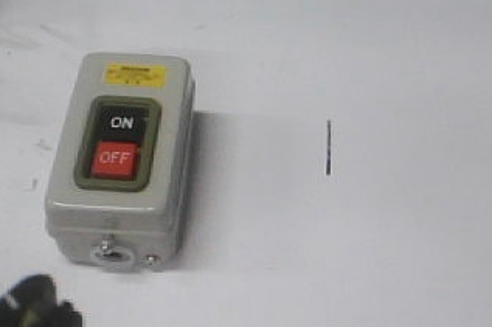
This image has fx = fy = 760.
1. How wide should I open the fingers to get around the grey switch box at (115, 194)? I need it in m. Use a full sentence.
Measured across, the grey switch box at (115, 194) comes to 0.060 metres.
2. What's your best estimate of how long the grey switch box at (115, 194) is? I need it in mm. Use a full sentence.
From one end to the other, the grey switch box at (115, 194) is roughly 106 millimetres.
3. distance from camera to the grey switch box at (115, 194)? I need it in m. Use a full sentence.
From where the picture was taken, the grey switch box at (115, 194) is about 0.334 metres away.
